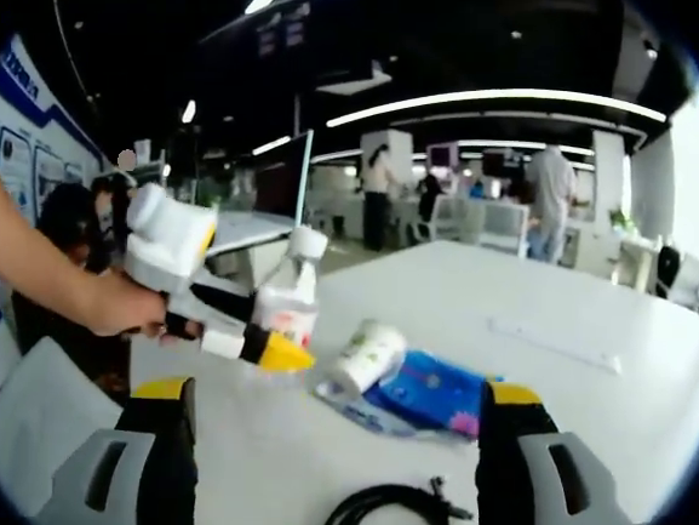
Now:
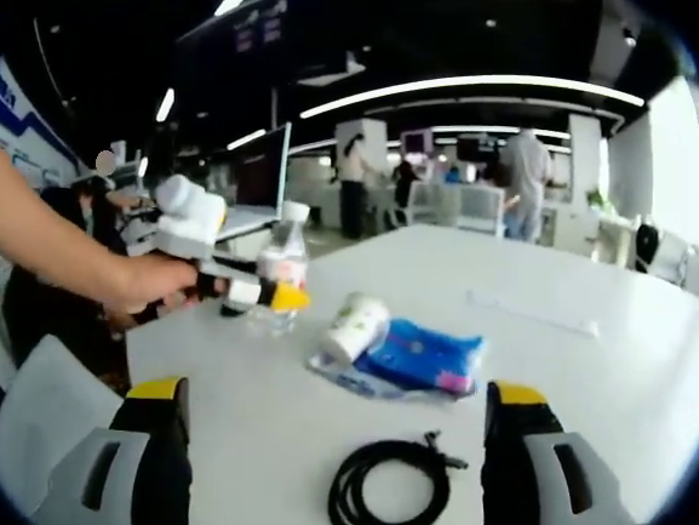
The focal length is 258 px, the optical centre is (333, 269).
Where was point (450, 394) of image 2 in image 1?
[463, 436]
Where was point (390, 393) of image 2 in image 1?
[400, 431]
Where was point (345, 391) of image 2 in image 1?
[352, 423]
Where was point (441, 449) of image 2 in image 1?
[446, 497]
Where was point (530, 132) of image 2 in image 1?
[555, 148]
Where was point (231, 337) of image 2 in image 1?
hidden
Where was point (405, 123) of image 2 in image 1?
[430, 135]
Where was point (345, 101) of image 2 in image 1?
[371, 111]
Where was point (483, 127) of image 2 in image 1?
[509, 142]
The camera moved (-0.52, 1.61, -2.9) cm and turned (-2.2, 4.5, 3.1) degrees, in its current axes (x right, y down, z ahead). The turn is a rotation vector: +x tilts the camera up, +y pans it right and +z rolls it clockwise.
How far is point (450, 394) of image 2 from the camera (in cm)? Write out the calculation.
In image 1: (463, 436)
Lens distortion: too large to triangulate
Depth by eye ≈ 24.9 cm
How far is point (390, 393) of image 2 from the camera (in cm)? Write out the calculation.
In image 1: (400, 431)
Lens distortion: too large to triangulate
Depth by eye ≈ 27.1 cm
